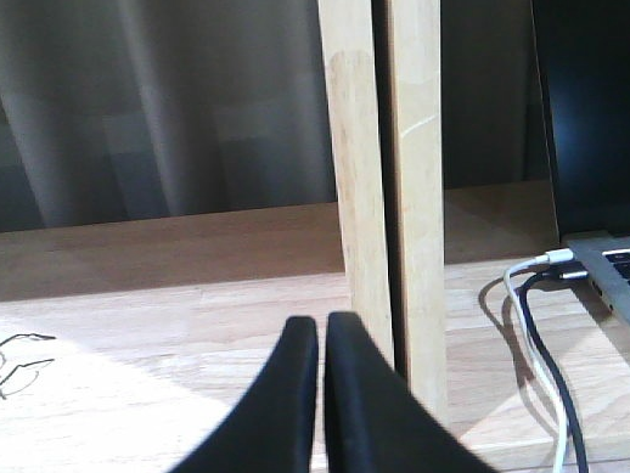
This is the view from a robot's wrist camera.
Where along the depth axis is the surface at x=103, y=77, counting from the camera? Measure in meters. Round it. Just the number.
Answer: 0.60
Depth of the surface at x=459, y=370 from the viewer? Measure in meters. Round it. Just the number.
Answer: 0.35
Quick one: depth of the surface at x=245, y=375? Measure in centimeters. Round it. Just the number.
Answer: 37
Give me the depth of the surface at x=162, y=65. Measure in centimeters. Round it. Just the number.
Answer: 59
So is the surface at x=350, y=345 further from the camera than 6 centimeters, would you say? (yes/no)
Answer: yes
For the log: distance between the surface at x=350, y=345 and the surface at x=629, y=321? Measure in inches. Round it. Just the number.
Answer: 12
